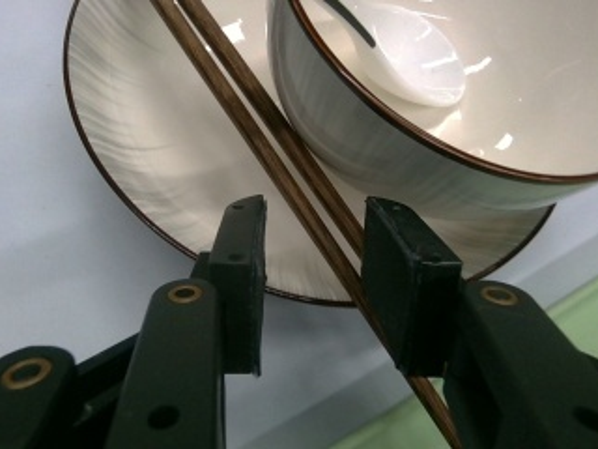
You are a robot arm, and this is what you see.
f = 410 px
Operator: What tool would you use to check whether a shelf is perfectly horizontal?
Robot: A spirit level
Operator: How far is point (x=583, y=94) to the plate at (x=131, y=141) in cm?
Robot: 15.0 cm
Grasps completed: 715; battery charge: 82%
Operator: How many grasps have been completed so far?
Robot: 715 grasps
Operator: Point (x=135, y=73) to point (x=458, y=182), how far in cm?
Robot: 12.3 cm
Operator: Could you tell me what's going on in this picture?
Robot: A black gripper is positioned over a pair of brown wooden chopsticks lying across a pale plate, with a bowl holding a white spoon beside them.
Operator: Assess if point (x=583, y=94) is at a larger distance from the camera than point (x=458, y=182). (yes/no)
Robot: yes
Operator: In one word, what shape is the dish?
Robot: Round
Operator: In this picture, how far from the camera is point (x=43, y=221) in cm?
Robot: 13.4 cm
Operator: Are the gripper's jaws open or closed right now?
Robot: They are open
